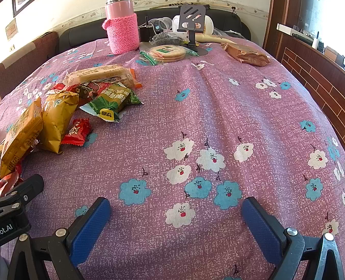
Comparing point (266, 174) and the brown packet at (247, 54), the more distant object is the brown packet at (247, 54).
Comparing point (78, 194) and the knitted sleeve at (121, 26), the more distant object is the knitted sleeve at (121, 26).
Comparing point (101, 271) and the phone stand at (193, 20), the more distant object is the phone stand at (193, 20).
Comparing point (165, 63) and point (159, 258), the more distant object is point (165, 63).
Comparing point (258, 58) and point (179, 220), the more distant object is point (258, 58).
Measured point to point, the brown packet at (247, 54) and the knitted sleeve at (121, 26) are 10.9 inches apart.
